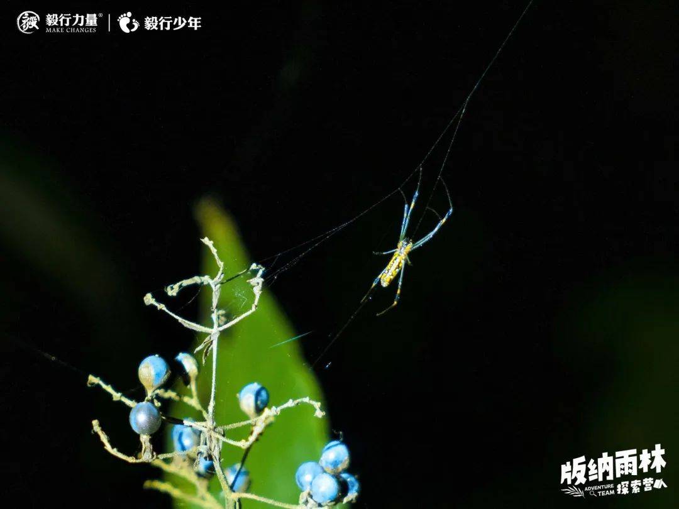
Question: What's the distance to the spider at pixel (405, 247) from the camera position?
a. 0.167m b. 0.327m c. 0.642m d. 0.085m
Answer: a

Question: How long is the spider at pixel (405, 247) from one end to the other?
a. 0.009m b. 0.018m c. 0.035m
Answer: c

